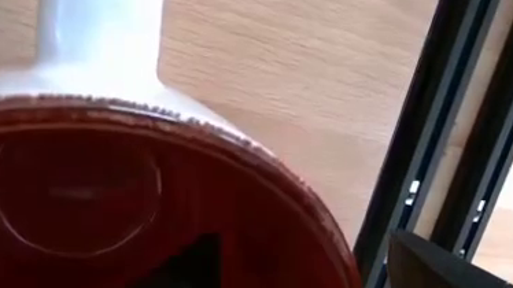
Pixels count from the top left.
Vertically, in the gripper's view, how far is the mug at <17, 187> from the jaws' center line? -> up: 1.0 centimetres
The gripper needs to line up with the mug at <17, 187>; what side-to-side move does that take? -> left: 7.8 centimetres
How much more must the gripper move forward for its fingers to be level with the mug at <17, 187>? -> 1.5 centimetres
